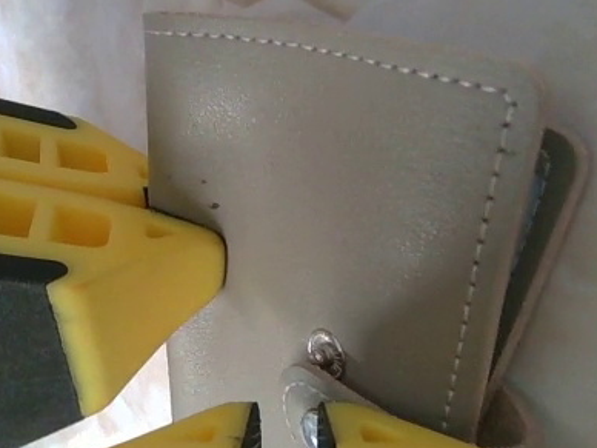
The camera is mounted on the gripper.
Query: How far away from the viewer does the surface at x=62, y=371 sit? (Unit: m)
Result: I'd say 0.101 m.
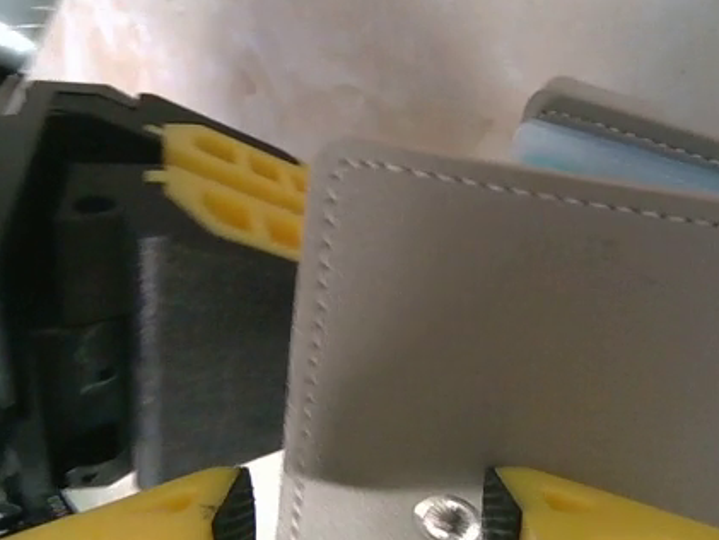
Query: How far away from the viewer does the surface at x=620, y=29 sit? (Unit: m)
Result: I'd say 0.115 m.
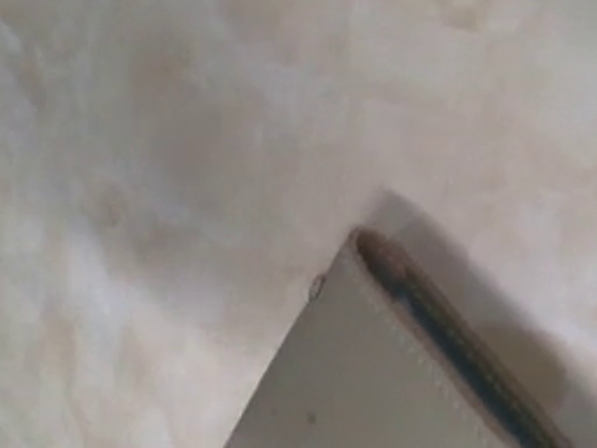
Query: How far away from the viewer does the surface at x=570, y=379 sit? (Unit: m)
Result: I'd say 0.176 m.
